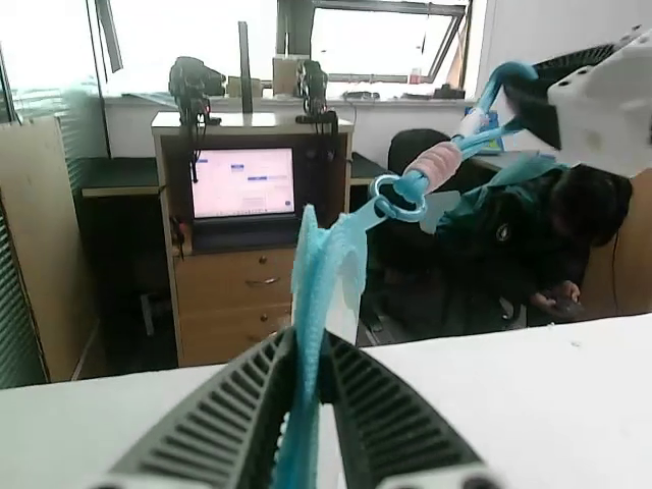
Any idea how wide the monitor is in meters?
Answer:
0.21
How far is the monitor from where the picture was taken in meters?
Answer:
1.49
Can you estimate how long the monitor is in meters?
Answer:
0.32
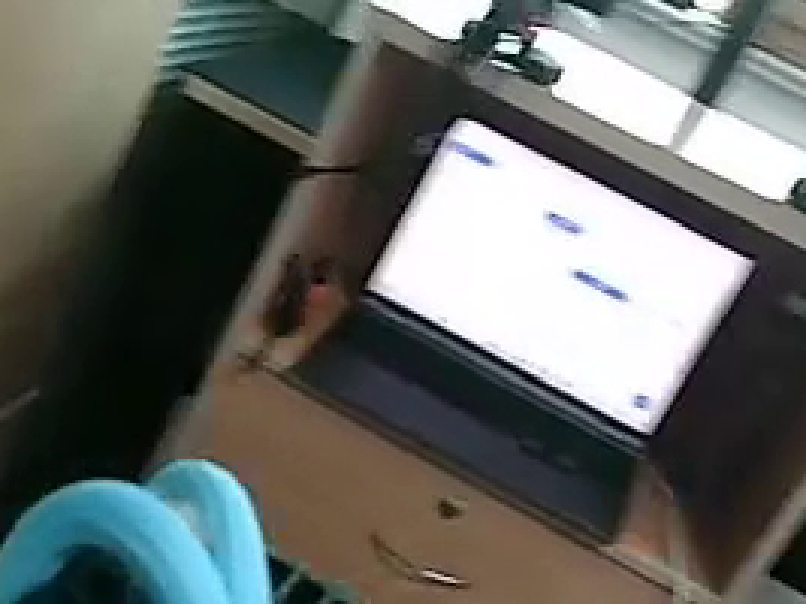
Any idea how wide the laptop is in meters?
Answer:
0.34
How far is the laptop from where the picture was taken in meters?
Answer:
1.43
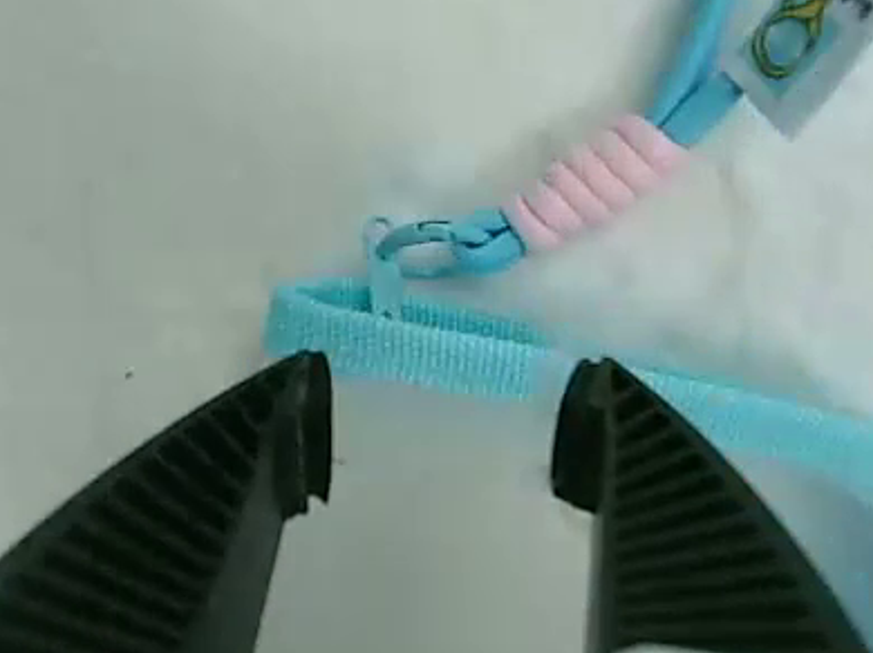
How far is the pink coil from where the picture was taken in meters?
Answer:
0.19
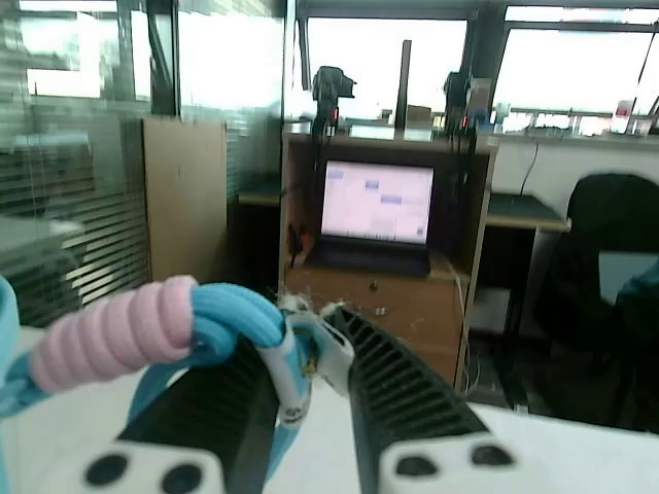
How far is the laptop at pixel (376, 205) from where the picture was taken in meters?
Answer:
1.43
